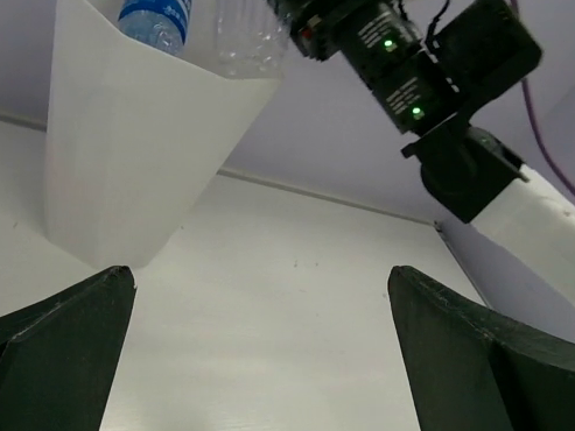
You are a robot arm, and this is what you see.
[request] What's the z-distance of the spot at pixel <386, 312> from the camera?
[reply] 74.1 cm
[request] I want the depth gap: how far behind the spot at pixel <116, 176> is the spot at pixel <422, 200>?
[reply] 61.5 cm
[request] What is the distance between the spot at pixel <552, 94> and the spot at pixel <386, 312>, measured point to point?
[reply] 58.0 cm
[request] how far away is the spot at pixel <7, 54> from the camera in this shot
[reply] 60.8 cm
